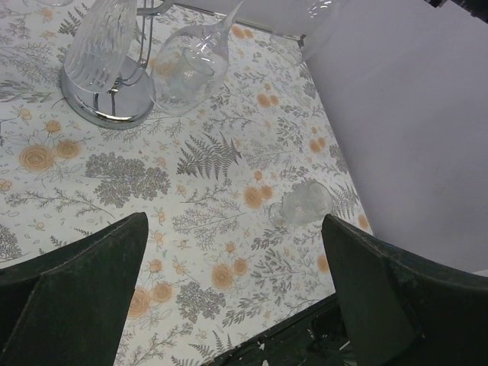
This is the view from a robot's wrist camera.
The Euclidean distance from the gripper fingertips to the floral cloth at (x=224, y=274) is 15 inches.
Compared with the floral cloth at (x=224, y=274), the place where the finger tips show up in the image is higher.
